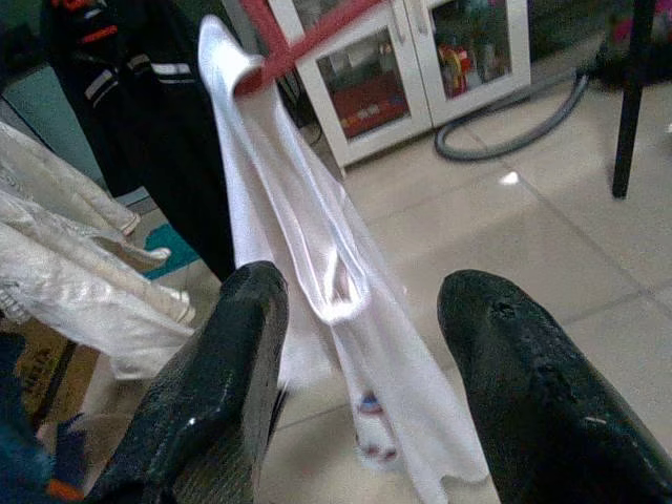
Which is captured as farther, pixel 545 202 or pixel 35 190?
pixel 545 202

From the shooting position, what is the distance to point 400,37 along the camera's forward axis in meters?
1.32

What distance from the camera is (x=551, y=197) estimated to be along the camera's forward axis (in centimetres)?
110.3

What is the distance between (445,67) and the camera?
1.44 meters

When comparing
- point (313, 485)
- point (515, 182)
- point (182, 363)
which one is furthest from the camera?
point (515, 182)

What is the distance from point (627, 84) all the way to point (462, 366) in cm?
101.0

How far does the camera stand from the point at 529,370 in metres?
0.06

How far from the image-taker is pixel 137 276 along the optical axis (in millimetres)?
669

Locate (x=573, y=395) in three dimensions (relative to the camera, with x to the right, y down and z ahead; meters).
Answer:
(0.032, 0.020, 0.058)

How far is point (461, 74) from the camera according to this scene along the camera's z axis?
142.8 centimetres

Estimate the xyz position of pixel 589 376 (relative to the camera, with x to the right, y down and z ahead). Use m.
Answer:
(0.036, 0.018, 0.060)

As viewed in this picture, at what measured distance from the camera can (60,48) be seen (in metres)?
0.75

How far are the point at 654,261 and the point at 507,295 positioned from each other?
1.01 m

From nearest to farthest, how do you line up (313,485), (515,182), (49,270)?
(49,270), (313,485), (515,182)

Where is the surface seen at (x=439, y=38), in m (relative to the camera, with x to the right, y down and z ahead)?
(0.332, -0.680, 1.382)

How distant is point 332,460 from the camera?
33.58 inches

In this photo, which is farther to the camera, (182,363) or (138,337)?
(138,337)

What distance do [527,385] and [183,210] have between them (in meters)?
0.84

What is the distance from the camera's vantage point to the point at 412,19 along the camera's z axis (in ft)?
4.25

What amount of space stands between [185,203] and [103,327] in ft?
1.04

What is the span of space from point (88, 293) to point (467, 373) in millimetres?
580

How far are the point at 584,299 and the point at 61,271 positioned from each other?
0.93 meters

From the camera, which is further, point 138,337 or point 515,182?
point 515,182
